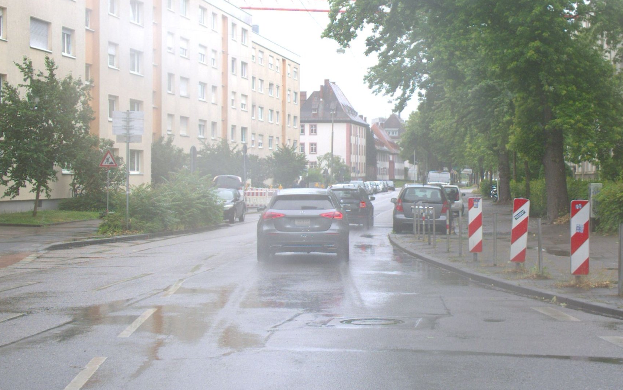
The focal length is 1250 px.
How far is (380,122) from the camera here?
2299 centimetres

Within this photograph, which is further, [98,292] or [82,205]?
[82,205]

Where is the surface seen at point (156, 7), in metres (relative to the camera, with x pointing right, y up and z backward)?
(-8.80, 10.58, -71.02)

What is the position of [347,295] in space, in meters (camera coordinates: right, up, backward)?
(0.66, -1.84, -23.05)

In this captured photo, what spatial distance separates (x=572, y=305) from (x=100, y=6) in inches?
1966

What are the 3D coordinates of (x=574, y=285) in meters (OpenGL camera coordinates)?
(3.54, -1.20, -16.73)

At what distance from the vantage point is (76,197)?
189ft

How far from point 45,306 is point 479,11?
27.7 m

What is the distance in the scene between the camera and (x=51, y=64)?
55907 millimetres

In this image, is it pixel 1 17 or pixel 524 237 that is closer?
pixel 524 237

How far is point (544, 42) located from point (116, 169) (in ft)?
86.0

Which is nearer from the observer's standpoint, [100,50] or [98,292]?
[98,292]

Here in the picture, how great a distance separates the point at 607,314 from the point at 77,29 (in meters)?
46.5

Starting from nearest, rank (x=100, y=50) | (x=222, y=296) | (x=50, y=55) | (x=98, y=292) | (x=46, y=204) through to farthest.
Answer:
(x=98, y=292) < (x=222, y=296) < (x=46, y=204) < (x=50, y=55) < (x=100, y=50)

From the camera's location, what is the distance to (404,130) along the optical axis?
2303 cm

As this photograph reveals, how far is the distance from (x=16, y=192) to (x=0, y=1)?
25.8 ft

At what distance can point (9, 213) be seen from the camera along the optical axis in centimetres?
4651

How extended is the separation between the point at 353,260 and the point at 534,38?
18.1m

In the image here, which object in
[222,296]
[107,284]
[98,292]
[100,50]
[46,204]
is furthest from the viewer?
[100,50]

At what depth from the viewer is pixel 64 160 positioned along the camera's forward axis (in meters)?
47.9

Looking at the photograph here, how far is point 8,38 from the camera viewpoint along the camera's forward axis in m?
51.5

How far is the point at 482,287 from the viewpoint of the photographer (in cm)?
1985

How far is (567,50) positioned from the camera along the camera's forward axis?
39296 mm
